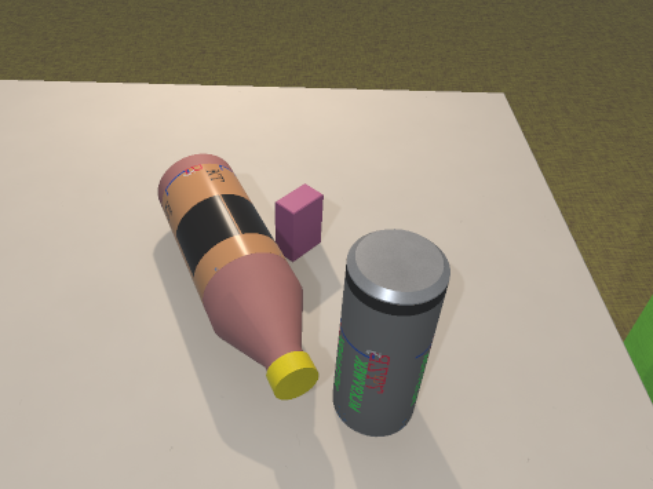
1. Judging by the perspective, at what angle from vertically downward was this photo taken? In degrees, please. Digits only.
46
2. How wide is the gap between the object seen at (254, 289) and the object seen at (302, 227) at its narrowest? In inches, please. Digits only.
0.5
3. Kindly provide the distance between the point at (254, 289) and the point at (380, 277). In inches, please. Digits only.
4.4
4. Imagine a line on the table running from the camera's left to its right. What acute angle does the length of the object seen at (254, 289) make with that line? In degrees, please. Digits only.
64
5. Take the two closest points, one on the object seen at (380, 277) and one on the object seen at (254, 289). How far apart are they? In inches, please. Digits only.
0.4
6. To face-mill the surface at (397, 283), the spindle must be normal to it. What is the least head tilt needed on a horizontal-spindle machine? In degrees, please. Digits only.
90
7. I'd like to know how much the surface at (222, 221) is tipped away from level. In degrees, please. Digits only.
6
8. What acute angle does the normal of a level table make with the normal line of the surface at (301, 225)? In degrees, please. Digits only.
90
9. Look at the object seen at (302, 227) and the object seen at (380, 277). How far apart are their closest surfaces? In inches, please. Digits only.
4.3
